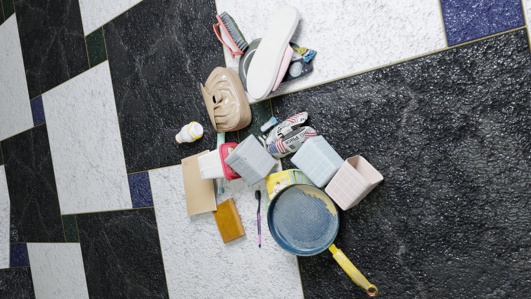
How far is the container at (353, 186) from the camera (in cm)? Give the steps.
Edge pixels: (333, 200), (370, 163)
True size across the line of sight ≈ 13.3 cm
Size in pixels = √((370 − 333)² + (200 − 163)²) = 52 px
Focal length ≈ 380 px
Distance from the camera = focal length × true size / size in pixels = 380 × 13.3 / 52 = 97.2 cm
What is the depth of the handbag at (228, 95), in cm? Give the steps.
Edge pixels: (216, 67), (237, 130)
True size across the line of sight ≈ 21.0 cm
Size in pixels = √((237 − 216)² + (130 − 67)²) = 66 px
Distance from the camera = focal length × true size / size in pixels = 380 × 21.0 / 66 = 120.9 cm
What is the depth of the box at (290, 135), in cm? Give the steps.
Edge pixels: (264, 143), (308, 116)
True size across the line of sight ≈ 15.0 cm
Size in pixels = √((308 − 264)² + (143 − 116)²) = 52 px
Distance from the camera = focal length × true size / size in pixels = 380 × 15.0 / 52 = 109.6 cm
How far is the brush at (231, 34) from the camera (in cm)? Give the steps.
Edge pixels: (217, 14), (241, 54)
True size across the line of sight ≈ 14.4 cm
Size in pixels = √((241 − 217)² + (54 − 14)²) = 47 px
Distance from the camera = focal length × true size / size in pixels = 380 × 14.4 / 47 = 116.4 cm
